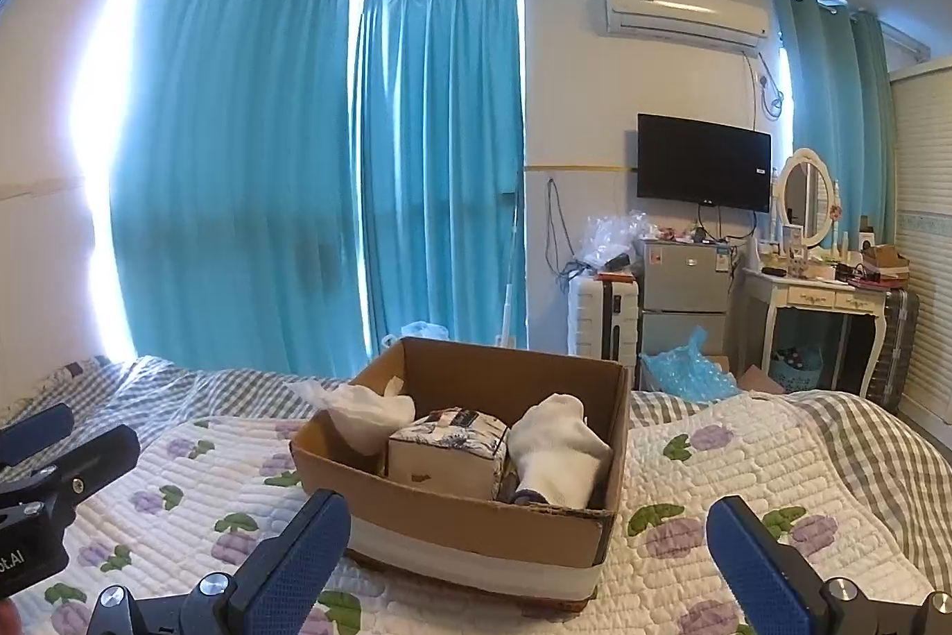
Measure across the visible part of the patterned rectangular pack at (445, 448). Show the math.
Actual size ≈ 8.2 cm
Edges: (392, 437), (504, 461)
Size in pixels = √((504 − 392)² + (461 − 437)²) = 115 px
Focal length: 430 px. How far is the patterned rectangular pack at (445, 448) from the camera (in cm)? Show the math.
Depth = focal length × actual size / size in pixels = 430 × 8.2 / 115 = 30.7 cm
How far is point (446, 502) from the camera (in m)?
0.232
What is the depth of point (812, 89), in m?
1.567
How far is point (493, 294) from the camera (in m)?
2.268
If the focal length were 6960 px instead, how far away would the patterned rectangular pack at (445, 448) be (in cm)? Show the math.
Depth = focal length × actual size / size in pixels = 6960 × 8.2 / 115 = 496.3 cm
